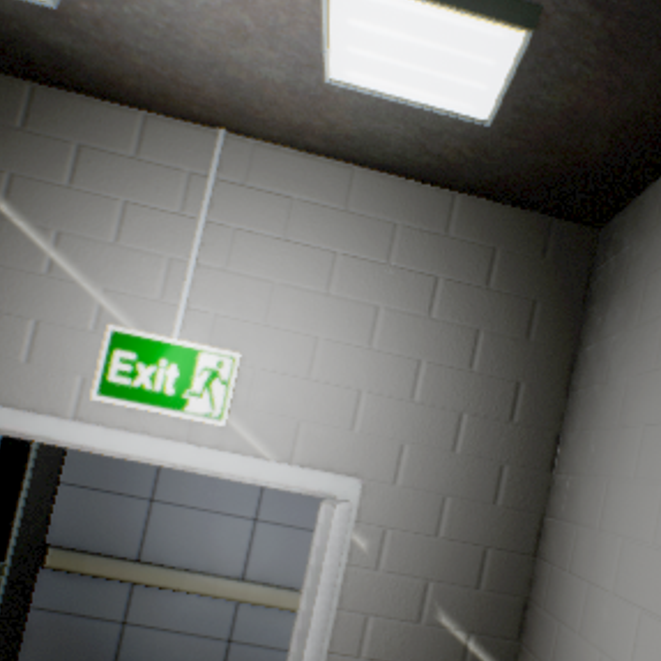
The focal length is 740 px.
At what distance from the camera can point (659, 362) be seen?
6.57 ft

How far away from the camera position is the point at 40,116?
3.02 metres

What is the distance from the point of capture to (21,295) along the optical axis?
9.55ft

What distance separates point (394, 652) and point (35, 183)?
2.18m

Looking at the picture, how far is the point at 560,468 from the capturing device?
8.79ft

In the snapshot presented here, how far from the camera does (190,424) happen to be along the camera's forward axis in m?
2.82

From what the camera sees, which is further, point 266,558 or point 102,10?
point 266,558

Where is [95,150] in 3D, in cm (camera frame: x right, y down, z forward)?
(-83, -63, 300)

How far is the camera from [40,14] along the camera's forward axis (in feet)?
8.29

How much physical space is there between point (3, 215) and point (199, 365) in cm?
87

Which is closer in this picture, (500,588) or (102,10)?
(102,10)

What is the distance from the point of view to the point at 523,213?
2950mm

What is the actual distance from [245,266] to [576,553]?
1.61 meters

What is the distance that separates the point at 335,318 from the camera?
9.46ft

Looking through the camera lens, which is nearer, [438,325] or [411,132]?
[411,132]

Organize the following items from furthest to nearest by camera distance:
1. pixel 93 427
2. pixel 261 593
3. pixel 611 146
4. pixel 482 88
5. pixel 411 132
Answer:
pixel 261 593
pixel 93 427
pixel 411 132
pixel 611 146
pixel 482 88

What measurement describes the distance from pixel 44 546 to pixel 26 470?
1.96 ft

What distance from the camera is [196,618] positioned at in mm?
5789

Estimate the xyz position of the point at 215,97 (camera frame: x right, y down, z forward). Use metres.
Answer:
(-0.36, -0.77, 2.75)

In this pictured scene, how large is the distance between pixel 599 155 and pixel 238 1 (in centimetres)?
115

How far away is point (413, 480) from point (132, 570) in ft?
12.4

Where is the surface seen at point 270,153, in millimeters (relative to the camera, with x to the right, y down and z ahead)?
(-201, -650, 2997)

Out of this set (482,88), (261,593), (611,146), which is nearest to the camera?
(482,88)
